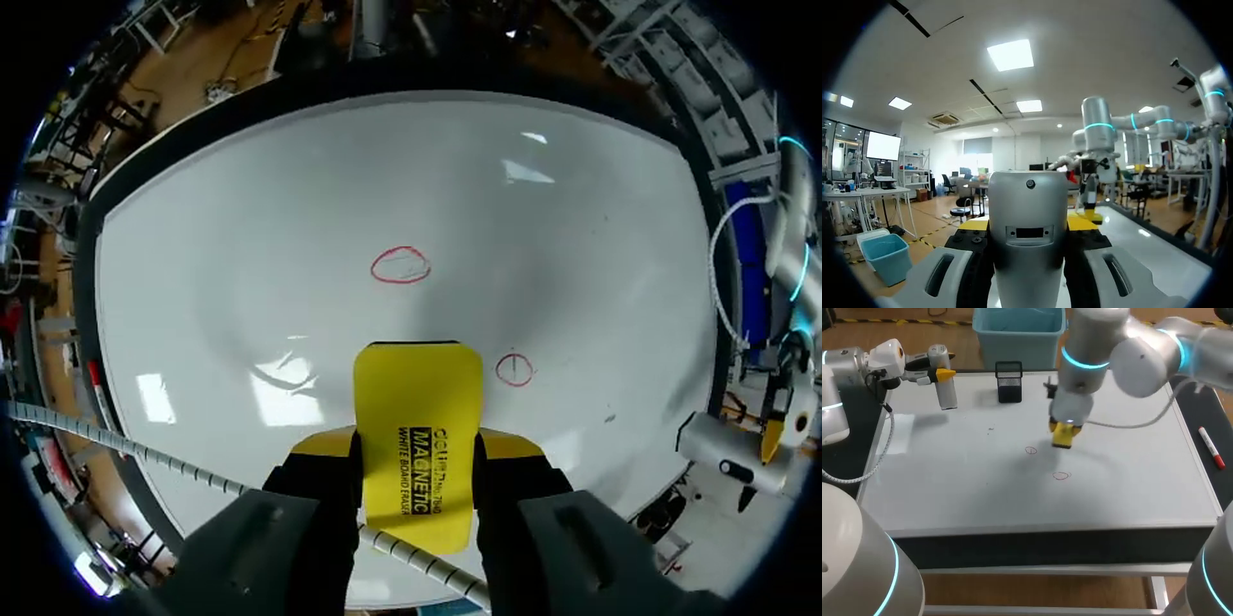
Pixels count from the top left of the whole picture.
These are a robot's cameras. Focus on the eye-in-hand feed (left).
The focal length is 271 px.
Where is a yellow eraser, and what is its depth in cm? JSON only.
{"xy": [419, 405], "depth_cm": 9.0}
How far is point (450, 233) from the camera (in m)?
0.187
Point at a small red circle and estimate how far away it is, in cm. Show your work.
Position in the image: (514, 370)
Endpoints: (505, 382), (525, 356)
Size in pixels = √((525 − 505)² + (382 − 356)²) = 33 px
True size ≈ 2.5 cm
Depth = focal length × true size / size in pixels = 271 × 2.5 / 33 = 20.5 cm
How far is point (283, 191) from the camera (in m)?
0.173
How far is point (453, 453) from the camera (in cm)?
8.8
